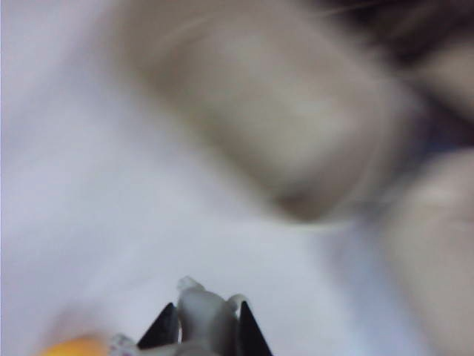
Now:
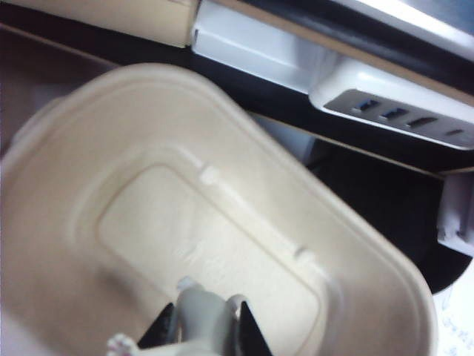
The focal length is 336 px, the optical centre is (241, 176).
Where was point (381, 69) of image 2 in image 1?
out of view
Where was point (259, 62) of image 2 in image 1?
out of view
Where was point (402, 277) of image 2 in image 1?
out of view
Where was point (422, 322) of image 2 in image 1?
out of view
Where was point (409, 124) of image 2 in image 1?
out of view
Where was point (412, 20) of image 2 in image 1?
out of view
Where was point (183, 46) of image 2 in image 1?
out of view
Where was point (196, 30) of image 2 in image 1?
out of view
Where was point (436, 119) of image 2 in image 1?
out of view
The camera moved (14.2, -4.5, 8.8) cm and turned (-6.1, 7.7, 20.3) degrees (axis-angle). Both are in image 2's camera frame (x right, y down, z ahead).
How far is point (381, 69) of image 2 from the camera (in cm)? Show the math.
In image 1: out of view, so can't triangulate
Estimated depth ≈ 10.2 cm
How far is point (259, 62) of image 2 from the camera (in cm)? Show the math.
In image 1: out of view, so can't triangulate
Estimated depth ≈ 14.9 cm
